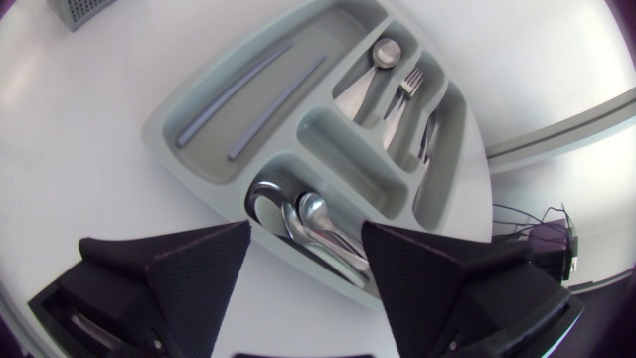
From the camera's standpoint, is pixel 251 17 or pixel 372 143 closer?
pixel 372 143

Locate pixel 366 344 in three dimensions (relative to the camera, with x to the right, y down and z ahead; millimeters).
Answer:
(65, 201, 193)

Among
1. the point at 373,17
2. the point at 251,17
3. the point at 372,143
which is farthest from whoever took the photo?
the point at 373,17

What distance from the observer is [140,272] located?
3.9 centimetres

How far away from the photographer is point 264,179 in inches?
6.98

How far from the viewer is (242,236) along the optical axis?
0.100 meters

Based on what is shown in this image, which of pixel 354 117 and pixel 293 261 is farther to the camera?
pixel 354 117

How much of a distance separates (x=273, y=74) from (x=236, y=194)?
0.460 ft

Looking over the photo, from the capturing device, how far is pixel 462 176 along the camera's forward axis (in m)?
0.342

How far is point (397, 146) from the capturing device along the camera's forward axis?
0.875 ft

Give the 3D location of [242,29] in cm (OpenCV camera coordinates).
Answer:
(-7.8, -16.4, 22.4)

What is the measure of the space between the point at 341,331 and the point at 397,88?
0.300 meters

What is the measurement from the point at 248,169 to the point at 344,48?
226 mm

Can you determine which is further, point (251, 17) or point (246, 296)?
point (251, 17)

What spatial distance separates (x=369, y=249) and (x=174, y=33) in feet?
0.896

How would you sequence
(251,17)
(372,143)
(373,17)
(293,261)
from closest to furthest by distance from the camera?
1. (293,261)
2. (372,143)
3. (251,17)
4. (373,17)

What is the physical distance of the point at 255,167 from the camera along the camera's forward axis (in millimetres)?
157

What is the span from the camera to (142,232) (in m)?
0.140

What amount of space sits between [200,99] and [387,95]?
210 millimetres

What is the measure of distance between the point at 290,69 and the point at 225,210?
169 mm

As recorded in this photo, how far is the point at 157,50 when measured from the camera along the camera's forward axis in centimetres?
17.5

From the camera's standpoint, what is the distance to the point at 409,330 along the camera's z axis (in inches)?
2.34

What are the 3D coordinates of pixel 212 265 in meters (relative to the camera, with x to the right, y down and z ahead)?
(-0.036, 0.036, 0.072)
